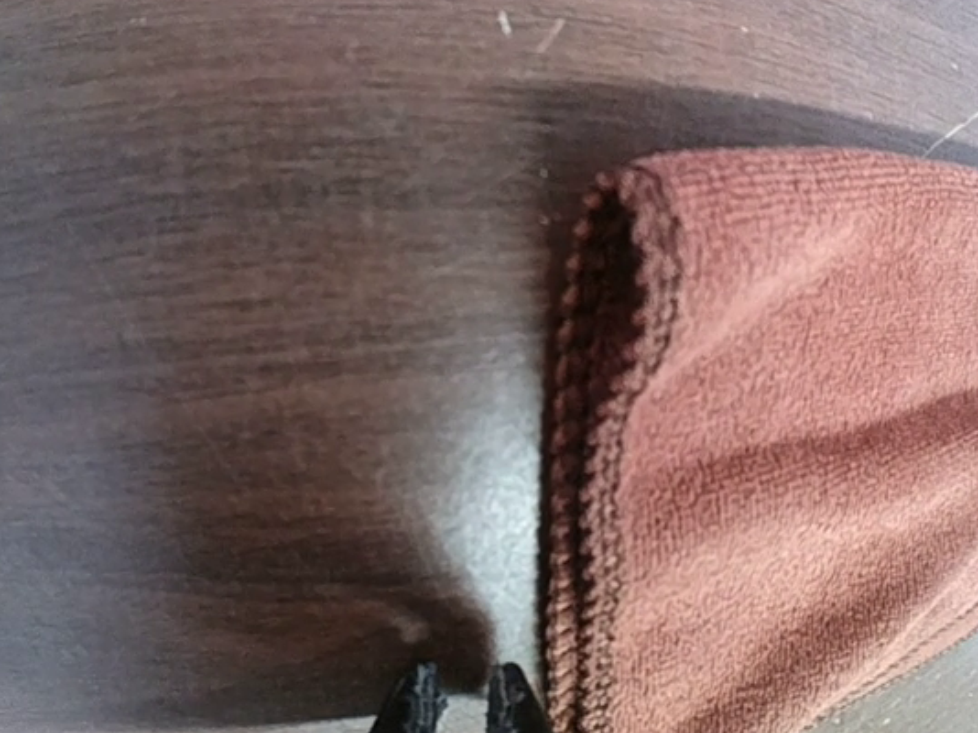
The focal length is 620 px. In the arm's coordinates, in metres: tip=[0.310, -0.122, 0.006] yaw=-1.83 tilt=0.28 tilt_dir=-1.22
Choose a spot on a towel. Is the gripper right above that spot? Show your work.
Towel: at (786, 468)
Going straight down, the gripper lands at: (455, 681)
Gap right in the image ≈ 0.057 m
Gap up in the image ≈ 0.036 m
Image right, in the arm's axes = (cos(yaw), sin(yaw)) = (cos(-1.83), sin(-1.83)) = (-0.256, -0.967)
Image up, in the arm's axes = (-sin(yaw), cos(yaw)) = (0.967, -0.256)
Move = gap right * image right + gap up * image up = 0.057 * (-0.256, -0.967) + 0.036 * (0.967, -0.256) = (0.020, -0.064) m
Goal = tip + move = (0.310, -0.122) + (0.020, -0.064) = (0.330, -0.186) m
Distance to move = sqrt(0.020^2 + (-0.064)^2) = 0.067 m
Lined up (within 0.02 m)? 0.067 >= 0.02, so no
